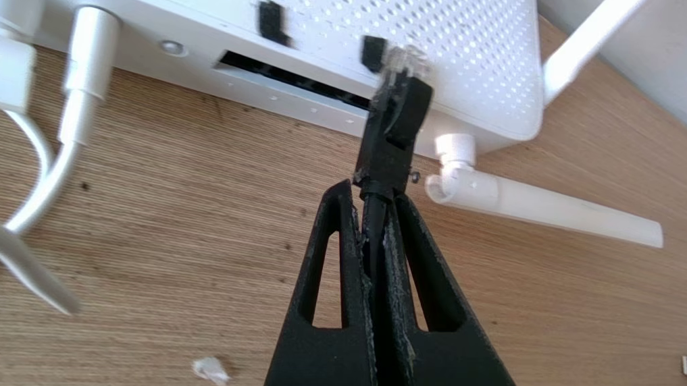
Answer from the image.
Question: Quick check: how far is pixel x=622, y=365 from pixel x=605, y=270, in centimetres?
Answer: 5.1 centimetres

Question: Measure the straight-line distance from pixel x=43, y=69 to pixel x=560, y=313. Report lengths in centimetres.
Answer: 22.6 centimetres

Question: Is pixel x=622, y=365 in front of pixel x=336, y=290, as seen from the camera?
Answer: No

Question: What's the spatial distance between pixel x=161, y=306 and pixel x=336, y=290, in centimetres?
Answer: 6.5 centimetres

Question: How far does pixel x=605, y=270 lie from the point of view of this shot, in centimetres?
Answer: 24.0 centimetres

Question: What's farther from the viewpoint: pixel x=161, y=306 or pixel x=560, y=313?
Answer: Pixel x=560, y=313

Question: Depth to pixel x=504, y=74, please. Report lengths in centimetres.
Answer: 15.8 centimetres

